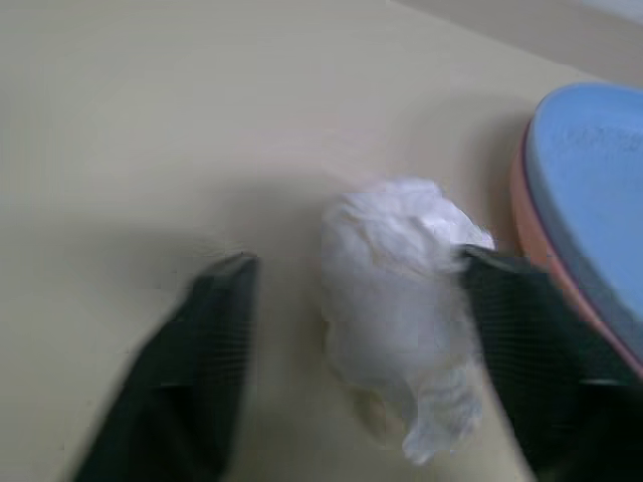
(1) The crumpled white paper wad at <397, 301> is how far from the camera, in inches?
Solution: 3.7 in.
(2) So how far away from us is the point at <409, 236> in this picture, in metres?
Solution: 0.100 m.
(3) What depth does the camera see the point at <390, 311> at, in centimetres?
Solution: 9.4 cm.
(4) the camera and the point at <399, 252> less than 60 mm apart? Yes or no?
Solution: No.
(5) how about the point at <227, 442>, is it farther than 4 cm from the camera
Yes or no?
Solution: Yes.
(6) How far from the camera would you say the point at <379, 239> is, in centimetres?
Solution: 10.1 cm.
